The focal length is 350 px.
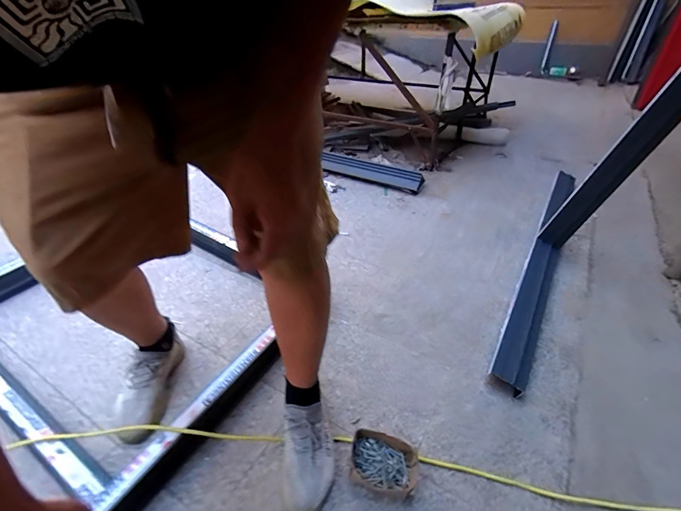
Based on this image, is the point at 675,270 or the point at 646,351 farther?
the point at 675,270

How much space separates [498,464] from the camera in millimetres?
774

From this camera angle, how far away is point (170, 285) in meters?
1.257

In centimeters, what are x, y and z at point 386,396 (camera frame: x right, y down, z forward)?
(11.9, 36.0, 90.3)

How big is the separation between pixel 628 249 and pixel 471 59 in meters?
1.687

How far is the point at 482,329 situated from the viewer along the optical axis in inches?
41.73

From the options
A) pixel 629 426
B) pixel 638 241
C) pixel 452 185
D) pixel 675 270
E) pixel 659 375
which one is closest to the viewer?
pixel 629 426

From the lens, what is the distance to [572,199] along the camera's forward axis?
1.352 meters

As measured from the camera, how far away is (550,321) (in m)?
1.097

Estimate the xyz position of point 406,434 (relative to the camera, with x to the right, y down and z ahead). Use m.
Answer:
(0.154, 0.417, 0.823)

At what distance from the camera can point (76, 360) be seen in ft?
3.285

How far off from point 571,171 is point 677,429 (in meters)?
1.461

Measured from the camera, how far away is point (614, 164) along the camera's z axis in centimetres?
121.0

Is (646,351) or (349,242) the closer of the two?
(646,351)

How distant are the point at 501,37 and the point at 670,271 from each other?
1500 millimetres

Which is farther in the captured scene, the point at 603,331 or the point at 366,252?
the point at 366,252

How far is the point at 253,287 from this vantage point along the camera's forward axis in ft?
4.013

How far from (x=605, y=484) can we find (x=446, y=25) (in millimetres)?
1761

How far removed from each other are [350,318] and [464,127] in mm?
1724

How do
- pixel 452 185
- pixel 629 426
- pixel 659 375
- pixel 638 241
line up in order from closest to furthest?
1. pixel 629 426
2. pixel 659 375
3. pixel 638 241
4. pixel 452 185

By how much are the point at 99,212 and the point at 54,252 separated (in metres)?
0.085

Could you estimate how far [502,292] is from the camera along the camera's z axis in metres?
1.187

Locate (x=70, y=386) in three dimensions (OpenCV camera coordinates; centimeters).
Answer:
(-71.7, 34.7, 93.9)
